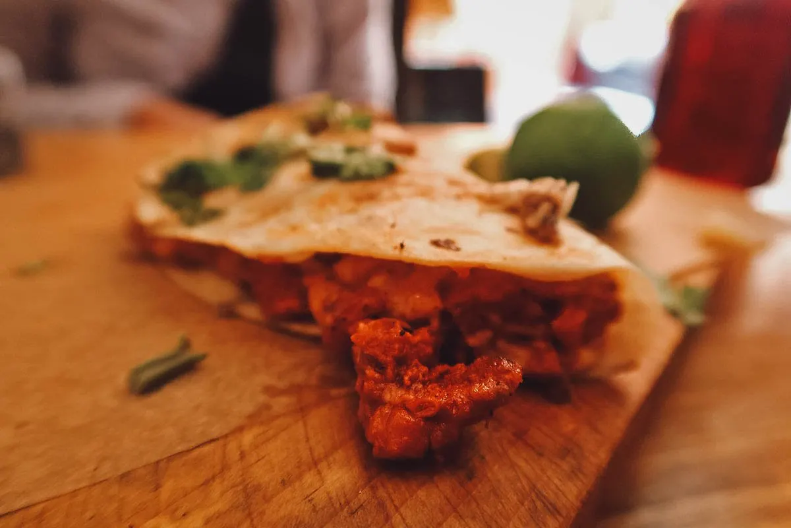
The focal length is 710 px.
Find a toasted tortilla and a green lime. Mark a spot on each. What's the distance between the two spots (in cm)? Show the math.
Toasted tortilla: at (395, 230), depth: about 19.5 cm
Green lime: at (581, 156), depth: about 24.7 cm
Difference in the image plane: about 7.1 cm
Depth difference = 24.7 - 19.5 = 5.2 cm
Total distance = sqrt(difference in the image plane^2 + depth difference^2) = sqrt(7.1^2 + 5.2^2) = 8.8 cm
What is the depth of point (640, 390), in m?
0.199
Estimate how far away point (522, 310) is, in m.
0.197
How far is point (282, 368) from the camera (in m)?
0.199
